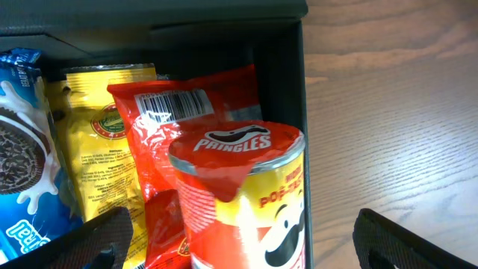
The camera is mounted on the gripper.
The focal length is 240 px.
**In image coordinates, is the container @ 237,160 located right or left of the Oreo packet?**
Right.

**Moving the box @ 202,37 toward the Oreo packet: is that a move to the left or to the right in this view?**
Left.

**Relative to where the container @ 237,160 is in the frame, is the box @ 202,37 up or down?**
Up.

